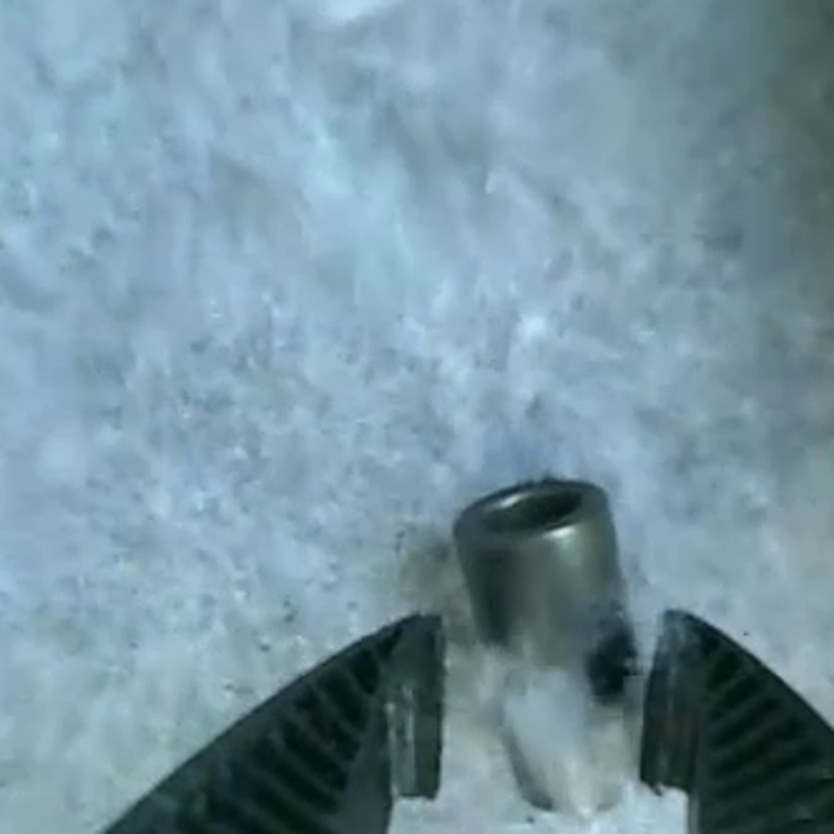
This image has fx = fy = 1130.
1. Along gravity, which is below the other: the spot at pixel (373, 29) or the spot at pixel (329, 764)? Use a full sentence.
The one that's lower is the spot at pixel (373, 29).
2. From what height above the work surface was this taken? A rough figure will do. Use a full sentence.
The camera is 5 inches above the work surface.
